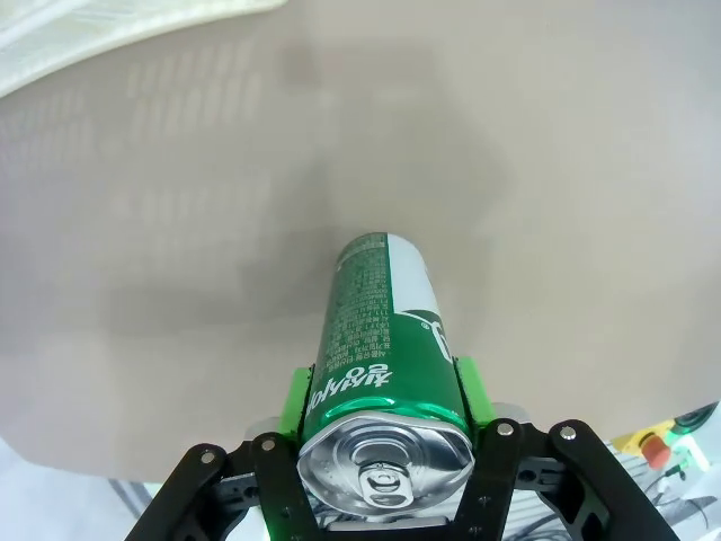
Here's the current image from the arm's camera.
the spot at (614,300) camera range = 25.6 centimetres
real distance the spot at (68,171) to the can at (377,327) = 21.7 centimetres
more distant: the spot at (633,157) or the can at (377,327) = the spot at (633,157)
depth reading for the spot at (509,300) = 25.1 centimetres
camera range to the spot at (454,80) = 19.8 centimetres
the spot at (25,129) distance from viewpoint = 18.9 centimetres
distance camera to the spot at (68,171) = 20.4 centimetres
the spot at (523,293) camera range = 24.9 centimetres
